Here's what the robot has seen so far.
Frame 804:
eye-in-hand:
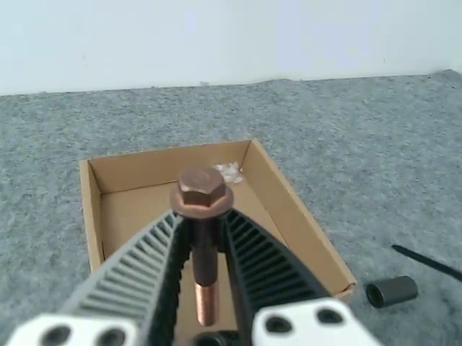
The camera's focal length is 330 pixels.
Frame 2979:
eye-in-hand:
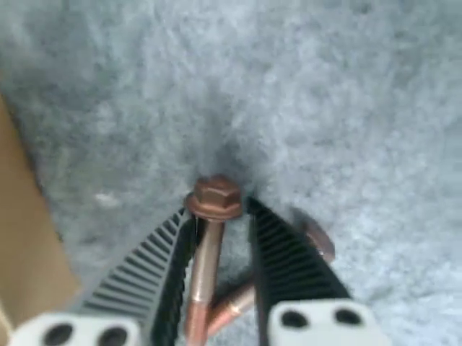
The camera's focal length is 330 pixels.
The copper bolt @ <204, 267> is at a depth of 11.7 centimeters.
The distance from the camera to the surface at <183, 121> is 10.8 centimeters.
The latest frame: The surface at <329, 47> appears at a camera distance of 10.1 centimeters.
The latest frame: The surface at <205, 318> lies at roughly 12.6 centimeters from the camera.
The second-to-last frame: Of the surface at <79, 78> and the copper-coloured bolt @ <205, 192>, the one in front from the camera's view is the copper-coloured bolt @ <205, 192>.
